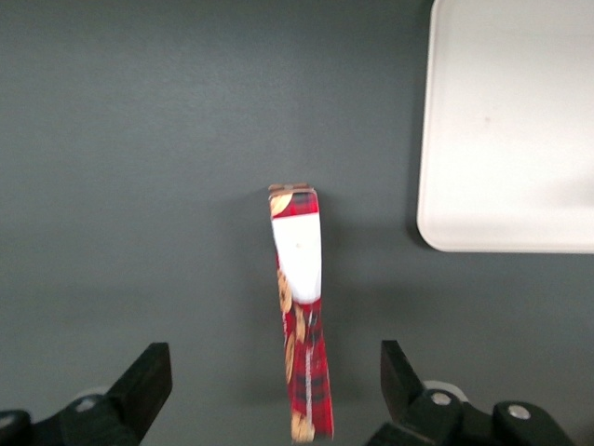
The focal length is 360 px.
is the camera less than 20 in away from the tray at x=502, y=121 yep
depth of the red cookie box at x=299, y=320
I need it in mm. Depth: 318 mm.
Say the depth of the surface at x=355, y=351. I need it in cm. It's 41.2 cm away.
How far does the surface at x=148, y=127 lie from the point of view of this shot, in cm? The surface at x=148, y=127 sits about 36.7 cm away.
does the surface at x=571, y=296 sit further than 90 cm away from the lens nope
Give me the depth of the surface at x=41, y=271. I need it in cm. About 39.2 cm.
